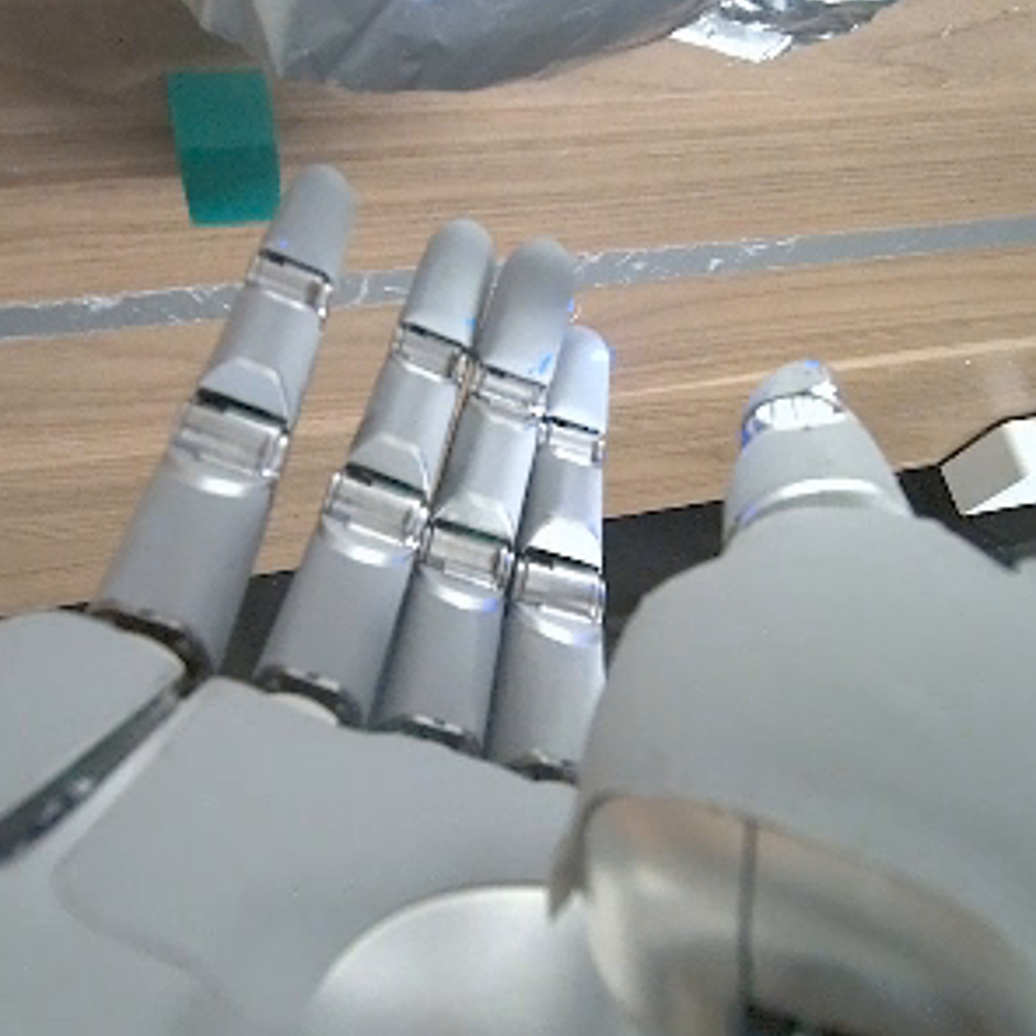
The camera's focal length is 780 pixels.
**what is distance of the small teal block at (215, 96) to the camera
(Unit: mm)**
~206 mm

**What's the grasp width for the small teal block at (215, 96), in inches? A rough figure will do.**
~1 in

